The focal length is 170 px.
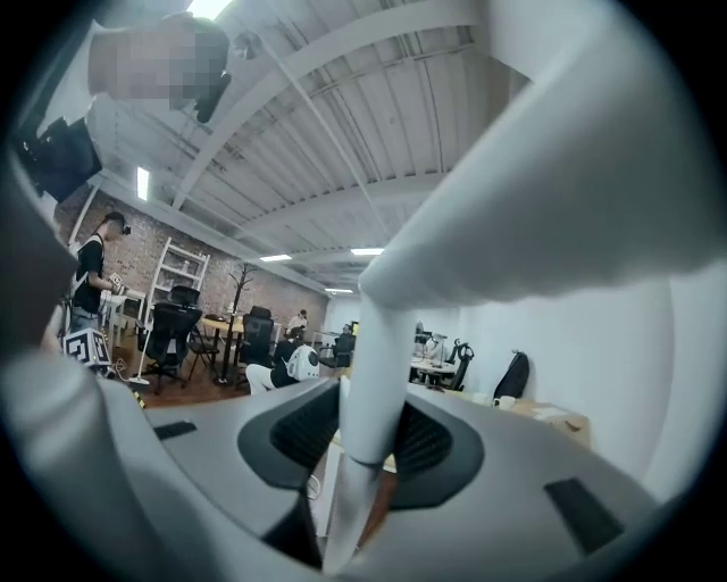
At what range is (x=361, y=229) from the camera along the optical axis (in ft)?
11.008

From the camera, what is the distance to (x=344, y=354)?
2913 millimetres

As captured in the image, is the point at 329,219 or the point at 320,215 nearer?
the point at 320,215

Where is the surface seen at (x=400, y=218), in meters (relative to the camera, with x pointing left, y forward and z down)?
(-0.651, 2.799, -1.197)

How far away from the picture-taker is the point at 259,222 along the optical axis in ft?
10.294

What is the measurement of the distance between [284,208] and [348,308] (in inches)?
128.01

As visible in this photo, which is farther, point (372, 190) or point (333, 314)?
point (333, 314)

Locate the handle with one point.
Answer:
(377, 365)

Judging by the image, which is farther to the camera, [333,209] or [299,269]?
[299,269]

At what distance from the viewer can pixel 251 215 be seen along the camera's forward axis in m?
3.246

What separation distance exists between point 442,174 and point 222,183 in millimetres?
3517

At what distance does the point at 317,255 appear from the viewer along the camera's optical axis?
4.642 meters

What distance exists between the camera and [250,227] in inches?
129.49

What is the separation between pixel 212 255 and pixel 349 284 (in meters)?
3.962

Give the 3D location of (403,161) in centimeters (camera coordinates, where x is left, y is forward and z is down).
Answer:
(-48.8, 173.4, -149.6)

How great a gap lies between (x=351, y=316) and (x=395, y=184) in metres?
3.828

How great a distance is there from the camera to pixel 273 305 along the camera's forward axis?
5.156m

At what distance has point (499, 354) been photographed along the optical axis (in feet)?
4.639
